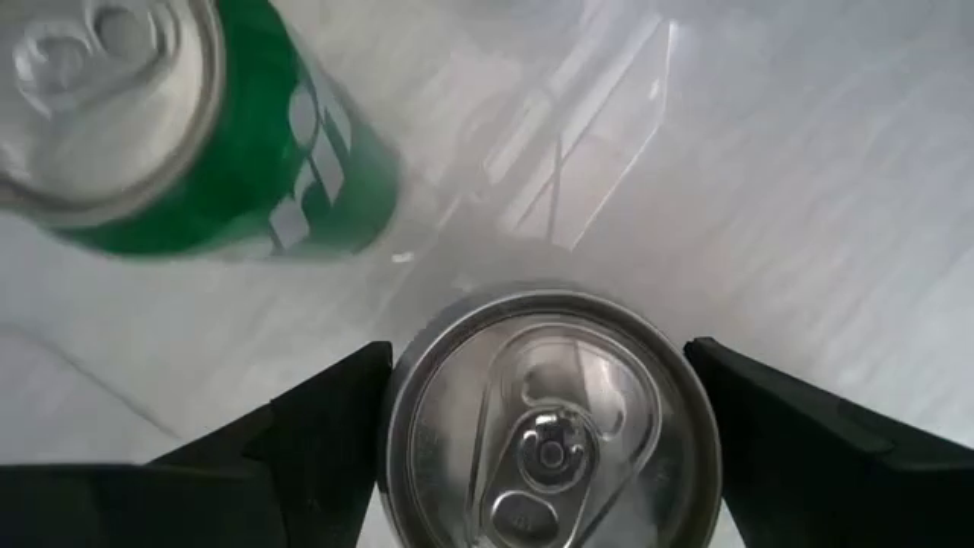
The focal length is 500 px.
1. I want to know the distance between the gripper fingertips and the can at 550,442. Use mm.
27 millimetres
